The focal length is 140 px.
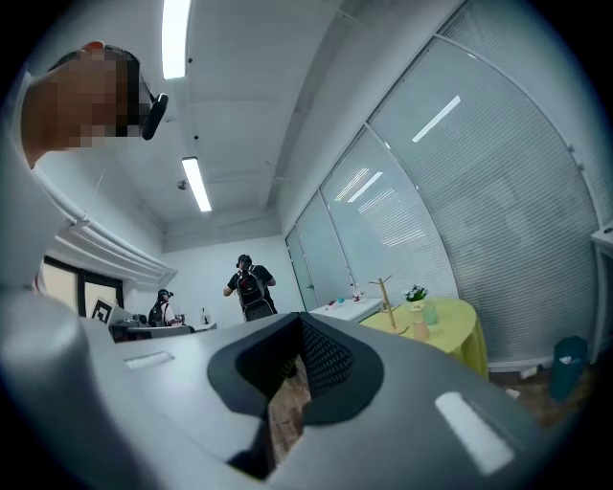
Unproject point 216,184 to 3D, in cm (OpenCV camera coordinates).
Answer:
(-178.8, -117.7, 263.6)

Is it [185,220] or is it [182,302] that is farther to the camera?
[185,220]

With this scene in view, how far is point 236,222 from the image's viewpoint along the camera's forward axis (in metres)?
3.568

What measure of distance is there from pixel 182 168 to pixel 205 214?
161.5 centimetres

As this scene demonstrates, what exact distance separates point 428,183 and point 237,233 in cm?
373.5

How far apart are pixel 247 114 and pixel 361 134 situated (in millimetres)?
1611

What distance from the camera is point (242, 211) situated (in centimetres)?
373.6

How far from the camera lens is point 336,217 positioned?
1845 millimetres

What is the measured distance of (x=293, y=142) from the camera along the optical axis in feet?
7.780

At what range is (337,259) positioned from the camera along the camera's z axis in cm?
193.9

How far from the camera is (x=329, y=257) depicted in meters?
2.123

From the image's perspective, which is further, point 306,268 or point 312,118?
point 306,268

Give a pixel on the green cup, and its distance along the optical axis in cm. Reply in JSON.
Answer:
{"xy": [429, 310], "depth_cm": 58.3}

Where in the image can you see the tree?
(384, 298)

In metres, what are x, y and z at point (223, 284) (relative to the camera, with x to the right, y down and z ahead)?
(-1.785, 0.998, 2.943)

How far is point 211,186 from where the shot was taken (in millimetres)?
2608

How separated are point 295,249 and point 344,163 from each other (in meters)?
2.183

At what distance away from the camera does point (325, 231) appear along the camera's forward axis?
211.9 cm

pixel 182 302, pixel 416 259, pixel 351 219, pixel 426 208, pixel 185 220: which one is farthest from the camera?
pixel 185 220
